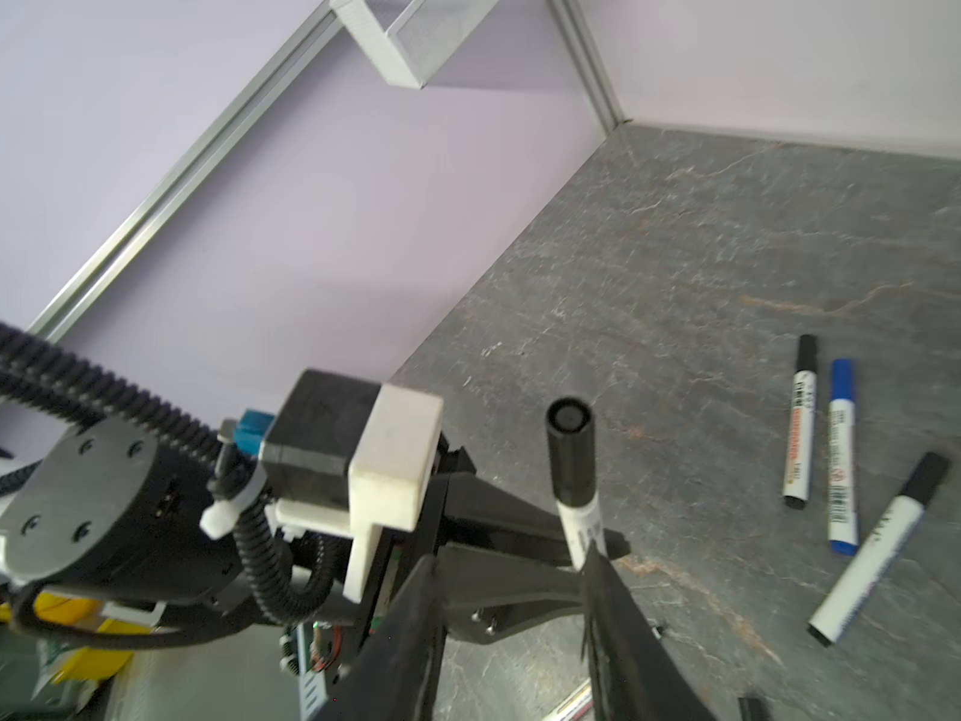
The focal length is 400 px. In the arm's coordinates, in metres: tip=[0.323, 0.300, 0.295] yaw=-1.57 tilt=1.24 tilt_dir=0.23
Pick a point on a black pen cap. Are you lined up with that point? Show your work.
Black pen cap: at (567, 416)
Spot straight below the gripper: (739, 663)
Gap right in the picture ~ 0.020 m (measured parallel to the ground, though from here the point appears left of the landing spot)
Gap up in the picture ~ 0.034 m
Picture right, in the arm's axes = (cos(yaw), sin(yaw)) = (cos(-1.57), sin(-1.57)) = (0.001, -1.000)
Picture up, in the arm's axes = (-sin(yaw), cos(yaw)) = (1.000, 0.001)
Move = gap right * picture right + gap up * picture up = 0.020 * (0.001, -1.000) + 0.034 * (1.000, 0.001) = (0.034, -0.020) m
Goal = tip + move = (0.323, 0.300) + (0.034, -0.020) = (0.357, 0.280) m
Distance to move = sqrt(0.034**2 + (-0.020)**2) = 0.039 m
Lined up (within 0.02 m)? 0.039 >= 0.02, so no
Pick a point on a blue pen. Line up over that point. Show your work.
Blue pen: at (843, 504)
Spot straight below the gripper: (739, 663)
Gap right in the picture ~ 0.096 m
Gap up in the picture ~ 0.078 m
Picture right, in the arm's axes = (cos(yaw), sin(yaw)) = (cos(-1.57), sin(-1.57)) = (0.001, -1.000)
Picture up, in the arm's axes = (-sin(yaw), cos(yaw)) = (1.000, 0.001)
Move = gap right * picture right + gap up * picture up = 0.096 * (0.001, -1.000) + 0.078 * (1.000, 0.001) = (0.078, -0.096) m
Goal = tip + move = (0.323, 0.300) + (0.078, -0.096) = (0.401, 0.204) m
Distance to move = sqrt(0.078**2 + (-0.096)**2) = 0.124 m
Lined up to begin with (within 0.02 m)? 0.124 >= 0.02, so no
